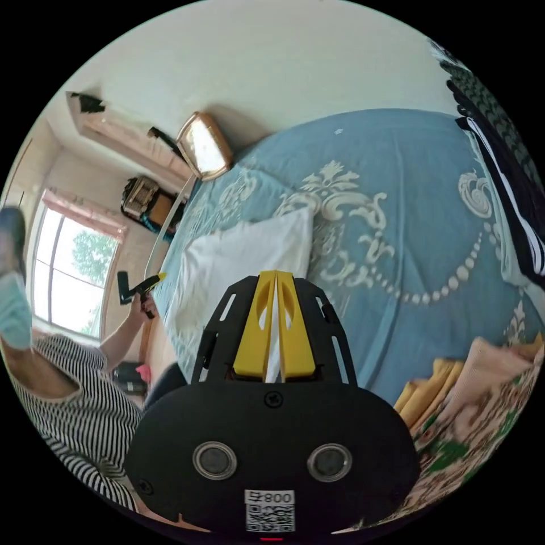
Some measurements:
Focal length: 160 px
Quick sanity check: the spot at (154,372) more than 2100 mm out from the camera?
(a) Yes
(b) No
(a) Yes
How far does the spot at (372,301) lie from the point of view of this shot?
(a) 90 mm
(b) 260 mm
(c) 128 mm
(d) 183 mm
(b) 260 mm
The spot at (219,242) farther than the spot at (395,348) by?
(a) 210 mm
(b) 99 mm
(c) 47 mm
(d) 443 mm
(d) 443 mm
